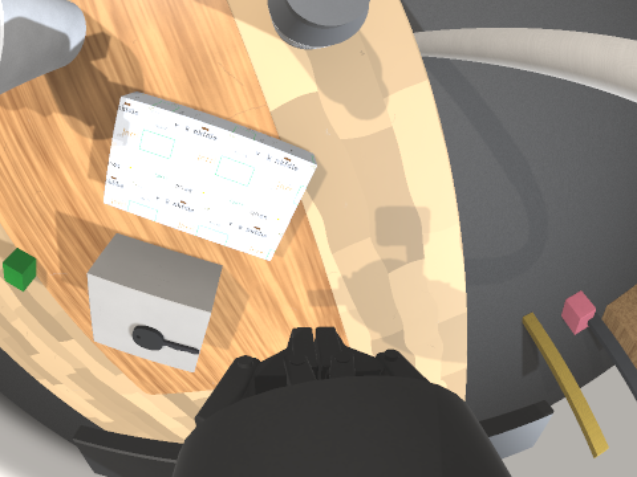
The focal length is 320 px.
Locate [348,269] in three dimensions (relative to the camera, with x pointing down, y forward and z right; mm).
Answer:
(26, 268, 25)

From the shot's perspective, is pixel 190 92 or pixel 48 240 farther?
pixel 48 240

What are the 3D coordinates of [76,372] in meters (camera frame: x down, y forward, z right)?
(0.198, 0.337, -0.343)

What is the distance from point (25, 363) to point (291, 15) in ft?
1.925

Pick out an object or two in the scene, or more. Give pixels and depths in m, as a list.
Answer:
- box [205,174]: 0.183 m
- cube [19,269]: 0.206 m
- bottle [317,16]: 0.089 m
- key [157,339]: 0.212 m
- cup [21,45]: 0.083 m

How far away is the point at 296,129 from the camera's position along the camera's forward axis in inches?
7.91

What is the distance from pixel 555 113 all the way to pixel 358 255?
1509mm

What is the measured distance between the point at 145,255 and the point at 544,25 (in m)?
1.602

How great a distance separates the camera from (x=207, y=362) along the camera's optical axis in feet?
1.056

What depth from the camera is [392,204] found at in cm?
23.8

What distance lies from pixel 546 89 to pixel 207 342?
157.2cm

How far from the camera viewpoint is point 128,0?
13.6 cm

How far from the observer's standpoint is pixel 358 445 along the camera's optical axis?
0.034 metres

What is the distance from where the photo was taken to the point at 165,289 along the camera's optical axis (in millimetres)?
203

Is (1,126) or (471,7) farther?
(471,7)

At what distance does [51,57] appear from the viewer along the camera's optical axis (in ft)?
0.379

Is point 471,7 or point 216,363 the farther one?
point 471,7

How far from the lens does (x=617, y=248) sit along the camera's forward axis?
1.669 meters
